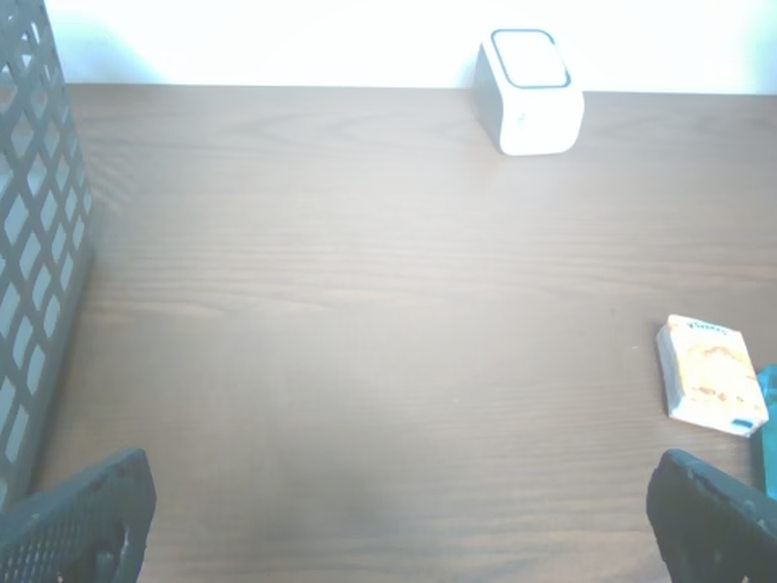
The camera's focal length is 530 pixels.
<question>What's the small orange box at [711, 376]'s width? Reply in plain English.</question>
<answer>Edge to edge, the small orange box at [711, 376] spans 58 mm.</answer>
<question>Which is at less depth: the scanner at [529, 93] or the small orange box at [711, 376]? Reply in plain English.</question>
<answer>The scanner at [529, 93] and the small orange box at [711, 376] differ in depth, and the closer of them is the small orange box.</answer>
